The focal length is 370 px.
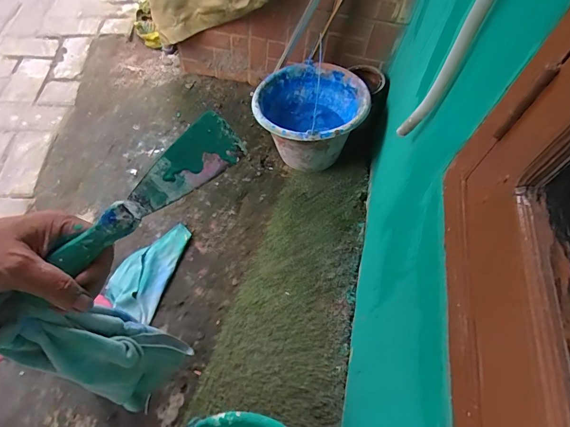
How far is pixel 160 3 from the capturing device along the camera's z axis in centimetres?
97.2

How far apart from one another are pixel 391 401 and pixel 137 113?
985 mm

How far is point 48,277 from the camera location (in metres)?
0.253

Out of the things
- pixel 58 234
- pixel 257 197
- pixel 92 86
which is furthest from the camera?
pixel 92 86

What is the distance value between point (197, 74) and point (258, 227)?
0.590 m

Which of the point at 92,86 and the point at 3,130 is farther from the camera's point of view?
the point at 92,86

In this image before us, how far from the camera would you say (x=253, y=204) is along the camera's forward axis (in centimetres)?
91.4

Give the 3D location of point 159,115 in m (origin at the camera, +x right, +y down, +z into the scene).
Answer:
(-0.374, -0.293, 1.086)

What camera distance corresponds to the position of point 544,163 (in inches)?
10.99

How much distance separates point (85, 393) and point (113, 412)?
2.66 inches

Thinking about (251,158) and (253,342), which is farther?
(251,158)

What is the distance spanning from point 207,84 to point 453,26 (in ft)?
2.283

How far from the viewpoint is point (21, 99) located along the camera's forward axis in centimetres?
109.8

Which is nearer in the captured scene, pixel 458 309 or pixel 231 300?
pixel 458 309

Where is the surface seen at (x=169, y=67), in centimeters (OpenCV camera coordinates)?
(-38.4, -48.4, 120.6)

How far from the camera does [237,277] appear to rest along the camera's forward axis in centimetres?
80.9

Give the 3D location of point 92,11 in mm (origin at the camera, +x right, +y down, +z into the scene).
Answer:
(-752, -789, 1406)

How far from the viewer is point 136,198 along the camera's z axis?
0.295 meters

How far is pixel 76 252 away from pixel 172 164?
10.0 centimetres

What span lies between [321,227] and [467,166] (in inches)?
19.19

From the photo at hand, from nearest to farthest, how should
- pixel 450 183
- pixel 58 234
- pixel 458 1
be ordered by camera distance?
pixel 58 234 → pixel 450 183 → pixel 458 1

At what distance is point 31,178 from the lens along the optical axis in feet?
2.960

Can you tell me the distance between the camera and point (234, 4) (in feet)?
3.021
